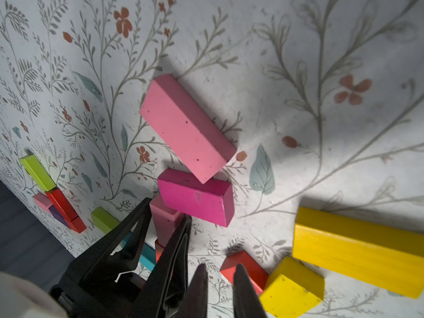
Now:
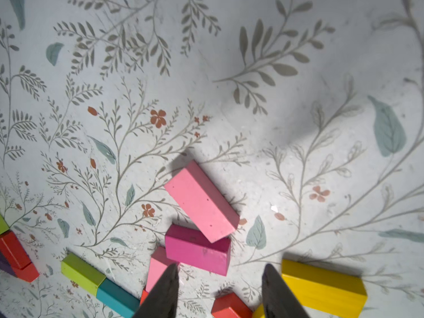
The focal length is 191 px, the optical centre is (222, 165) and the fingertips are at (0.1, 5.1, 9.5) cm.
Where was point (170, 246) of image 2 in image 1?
[164, 191]
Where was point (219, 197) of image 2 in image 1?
[206, 123]
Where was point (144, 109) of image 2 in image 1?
[107, 13]
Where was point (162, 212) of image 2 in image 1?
[156, 154]
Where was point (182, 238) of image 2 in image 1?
[175, 181]
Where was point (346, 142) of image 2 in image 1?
out of view
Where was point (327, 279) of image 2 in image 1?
[368, 236]
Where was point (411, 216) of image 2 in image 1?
out of view
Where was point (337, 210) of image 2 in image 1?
[385, 116]
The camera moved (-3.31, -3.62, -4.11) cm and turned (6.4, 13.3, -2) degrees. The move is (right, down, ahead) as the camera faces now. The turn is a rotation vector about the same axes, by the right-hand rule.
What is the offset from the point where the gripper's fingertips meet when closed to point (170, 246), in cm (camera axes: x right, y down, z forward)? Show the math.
In image 1: (164, 191)
Lens distortion: small
With the camera's turn undone = (164, 191) rotated by (-6.4, -13.3, 2) degrees = (107, 214)
Parallax in x = 107 − 170 = -63 px
Pixels from centre = 107 − 222 = -115 px
Depth = (focal length × move right − pixels from centre × move ahead) ÷ parallax = (191 × (-3.31) − (-115) × (-4.11)) ÷ (-63) = (-632.21 − 472.65) ÷ (-63) = -1104.86 ÷ (-63) = 17.5 cm
Right of the camera ≈ -4.8 cm
Down from the camera ≈ 7.0 cm
Offset = (right, down, depth) − fingertips = (-4.8, 7.0, 17.5) − (0.1, 5.1, 9.5) = (-4.9, 1.9, 8.0) cm
Would closing now pinch that exact spot? no
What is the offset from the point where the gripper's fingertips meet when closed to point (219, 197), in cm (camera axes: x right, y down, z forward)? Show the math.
In image 1: (206, 123)
Lens distortion: small
With the camera's turn undone = (206, 123) rotated by (-6.4, -13.3, 2) degrees = (162, 142)
Parallax in x = 162 − 219 = -57 px
Pixels from centre = 162 − 222 = -60 px
Depth = (focal length × move right − pixels from centre × move ahead) ÷ parallax = (191 × (-3.31) − (-60) × (-4.11)) ÷ (-57) = (-632.21 − 246.6) ÷ (-57) = -878.81 ÷ (-57) = 15.4 cm
Right of the camera ≈ -0.2 cm
Down from the camera ≈ 2.4 cm
Offset = (right, down, depth) − fingertips = (-0.2, 2.4, 15.4) − (0.1, 5.1, 9.5) = (-0.3, -2.7, 5.9) cm
Would closing now pinch that exact spot? no
